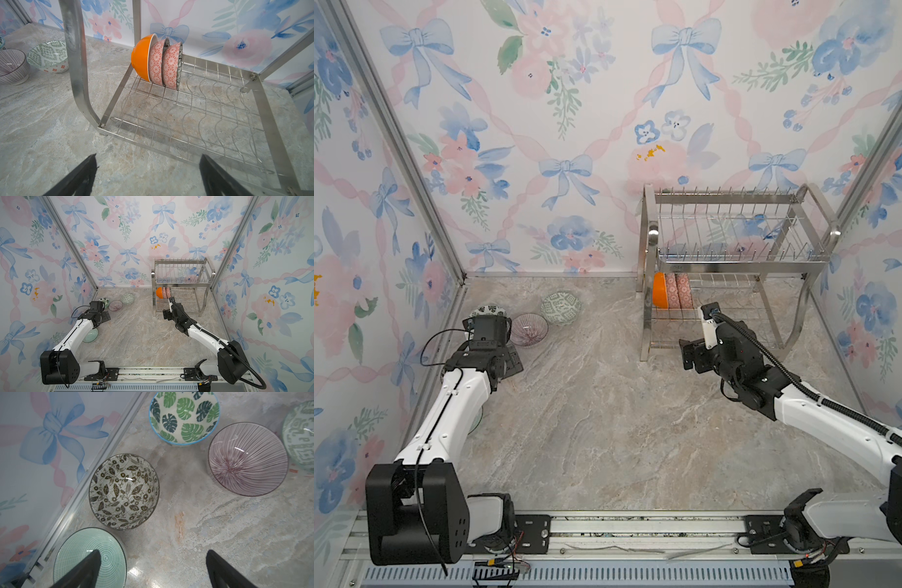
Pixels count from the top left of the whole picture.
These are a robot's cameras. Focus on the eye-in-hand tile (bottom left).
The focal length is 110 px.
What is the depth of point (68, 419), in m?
0.21
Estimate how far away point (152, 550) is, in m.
0.21
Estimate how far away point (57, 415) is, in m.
0.19
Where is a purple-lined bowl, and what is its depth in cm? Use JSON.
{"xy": [248, 460], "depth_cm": 20.0}
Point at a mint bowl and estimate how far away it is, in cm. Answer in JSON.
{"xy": [110, 566], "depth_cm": 21.3}
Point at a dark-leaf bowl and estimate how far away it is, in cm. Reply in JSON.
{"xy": [124, 492], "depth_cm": 22.2}
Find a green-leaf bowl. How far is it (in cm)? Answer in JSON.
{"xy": [184, 417], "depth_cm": 23.6}
